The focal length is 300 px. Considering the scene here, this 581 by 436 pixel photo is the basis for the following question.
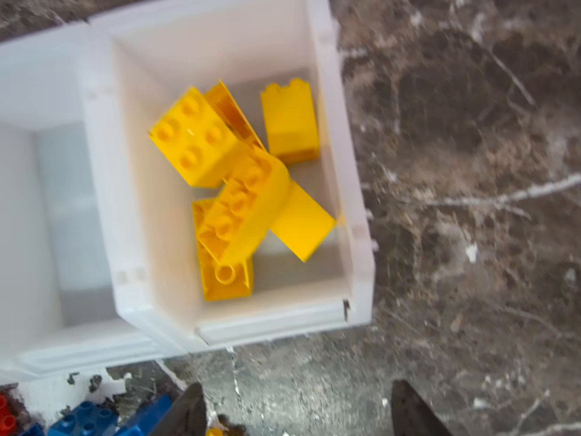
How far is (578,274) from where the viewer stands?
208 mm

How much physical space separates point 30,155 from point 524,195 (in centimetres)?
37.2

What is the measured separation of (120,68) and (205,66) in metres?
0.05

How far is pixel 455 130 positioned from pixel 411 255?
0.09m

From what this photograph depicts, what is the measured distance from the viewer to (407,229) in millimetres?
219

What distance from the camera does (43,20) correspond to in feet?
0.81

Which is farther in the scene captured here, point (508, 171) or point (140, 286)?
point (508, 171)

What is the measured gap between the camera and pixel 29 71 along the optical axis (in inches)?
7.02

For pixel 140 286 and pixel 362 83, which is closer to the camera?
pixel 140 286

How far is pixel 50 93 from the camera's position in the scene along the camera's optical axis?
20.8 centimetres

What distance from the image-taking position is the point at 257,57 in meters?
0.20

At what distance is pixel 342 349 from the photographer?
0.22m

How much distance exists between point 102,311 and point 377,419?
8.74 inches

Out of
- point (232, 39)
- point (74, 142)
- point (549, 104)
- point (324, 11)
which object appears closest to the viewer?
point (324, 11)

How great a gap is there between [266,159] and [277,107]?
42mm

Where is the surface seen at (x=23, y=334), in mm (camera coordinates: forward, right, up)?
(202, -177, -72)

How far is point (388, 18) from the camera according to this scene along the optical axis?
223mm

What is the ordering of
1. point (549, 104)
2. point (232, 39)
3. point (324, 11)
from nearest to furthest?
point (324, 11) → point (232, 39) → point (549, 104)

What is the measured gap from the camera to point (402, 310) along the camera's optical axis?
0.22 meters

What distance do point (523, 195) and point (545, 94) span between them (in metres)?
0.07

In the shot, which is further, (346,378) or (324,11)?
(346,378)

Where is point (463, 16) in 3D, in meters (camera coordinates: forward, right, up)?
(0.218, 0.124, 0.134)

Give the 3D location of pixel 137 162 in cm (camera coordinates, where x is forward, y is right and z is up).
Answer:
(16.2, -8.1, 2.7)
